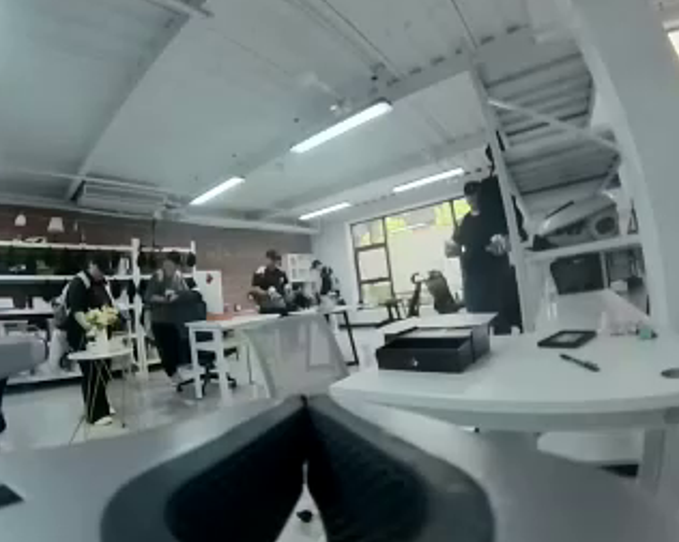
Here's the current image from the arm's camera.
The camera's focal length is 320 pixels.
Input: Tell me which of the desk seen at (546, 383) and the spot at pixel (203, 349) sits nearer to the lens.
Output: the desk seen at (546, 383)
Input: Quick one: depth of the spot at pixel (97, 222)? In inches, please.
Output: 155.7 in
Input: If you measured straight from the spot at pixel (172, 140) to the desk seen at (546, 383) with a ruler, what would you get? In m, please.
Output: 4.070 m
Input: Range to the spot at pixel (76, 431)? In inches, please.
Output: 79.5 in
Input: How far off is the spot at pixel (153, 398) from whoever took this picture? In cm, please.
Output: 300.1 cm
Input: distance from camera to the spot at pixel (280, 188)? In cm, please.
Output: 482.9 cm
